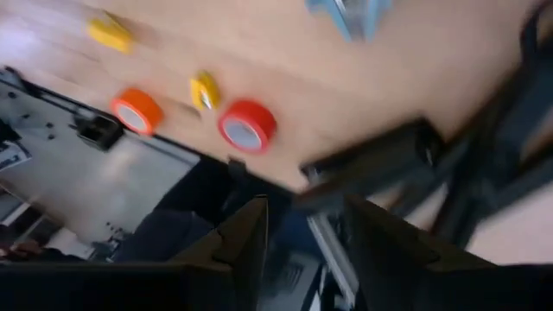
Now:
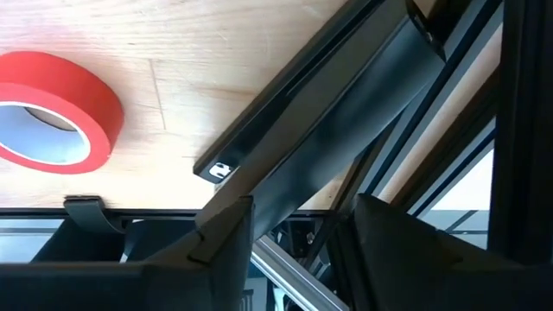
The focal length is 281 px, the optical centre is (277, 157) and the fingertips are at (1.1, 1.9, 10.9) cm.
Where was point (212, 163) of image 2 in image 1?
[310, 168]
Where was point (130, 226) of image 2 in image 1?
[253, 185]
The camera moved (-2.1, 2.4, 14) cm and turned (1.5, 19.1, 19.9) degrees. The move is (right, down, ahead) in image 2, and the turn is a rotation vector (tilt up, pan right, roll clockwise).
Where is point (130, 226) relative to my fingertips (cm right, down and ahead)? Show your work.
Same point in image 1: (253, 185)
Lens distortion: small
Without the rotation = (253, 185) rotated by (-1.5, -19.1, -19.9) degrees = (168, 219)
Parallax in x = 168 - 130 = 38 px
Pixels from centre = 168 - 277 = -109 px
Depth = (focal length * move right - pixels from centre * move ahead) / parallax = (281 * (-2.1) - (-109) * 14) / 38 = (-590.1 - (-1526)) / 38 = 935.9 / 38 = 24.6 cm
Right of the camera = (x - centre x) * depth / focal length = (130 - 277) * 24.6 / 281 = -12.9 cm
Down from the camera = (y - centre y) * depth / focal length = (226 - 157) * 24.6 / 281 = 6.0 cm
From the fingertips = (right, down, depth) - fingertips = (-12.9, 6.0, 24.6) - (1.1, 1.9, 10.9) = (-14.0, 4.1, 13.7) cm
Between the fingers? no
